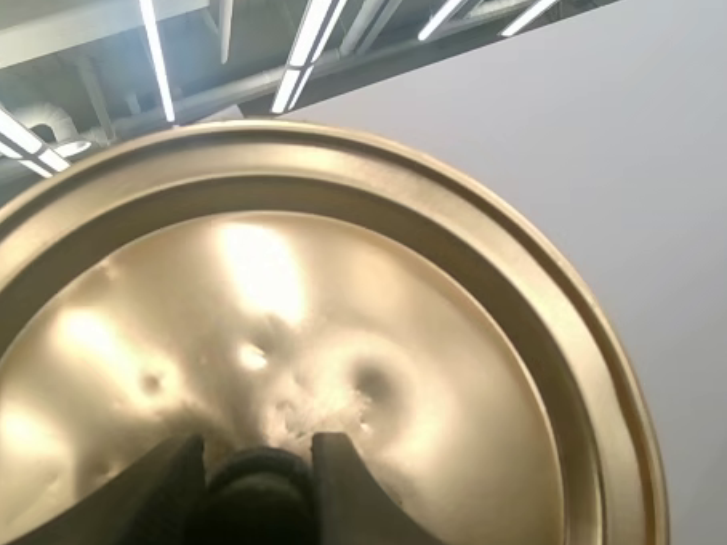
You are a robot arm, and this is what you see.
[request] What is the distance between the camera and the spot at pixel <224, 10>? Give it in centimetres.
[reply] Its depth is about 305.3 cm.
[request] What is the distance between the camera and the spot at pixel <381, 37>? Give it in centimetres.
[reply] Its depth is about 369.0 cm.
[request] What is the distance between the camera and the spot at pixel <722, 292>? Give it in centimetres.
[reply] Its depth is about 54.5 cm.
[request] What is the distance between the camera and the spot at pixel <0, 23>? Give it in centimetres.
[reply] Its depth is about 262.8 cm.
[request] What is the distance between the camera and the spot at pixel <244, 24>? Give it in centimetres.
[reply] Its depth is about 347.5 cm.
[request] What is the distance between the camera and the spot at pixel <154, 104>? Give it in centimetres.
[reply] Its depth is about 341.6 cm.
